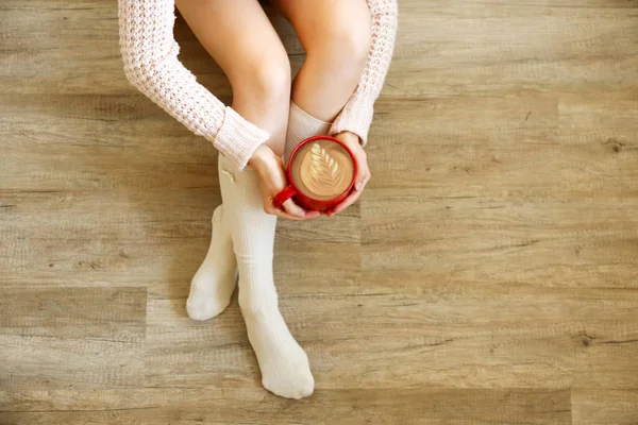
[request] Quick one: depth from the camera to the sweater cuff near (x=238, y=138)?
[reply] 1.51 m.
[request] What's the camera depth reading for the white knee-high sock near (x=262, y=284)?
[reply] 1.68 m.
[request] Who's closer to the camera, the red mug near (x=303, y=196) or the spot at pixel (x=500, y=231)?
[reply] The red mug near (x=303, y=196).
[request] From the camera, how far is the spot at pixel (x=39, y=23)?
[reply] 1.81 m.
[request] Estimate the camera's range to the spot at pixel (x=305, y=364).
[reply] 1.71 m.
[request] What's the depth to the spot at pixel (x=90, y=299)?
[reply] 1.74 m.
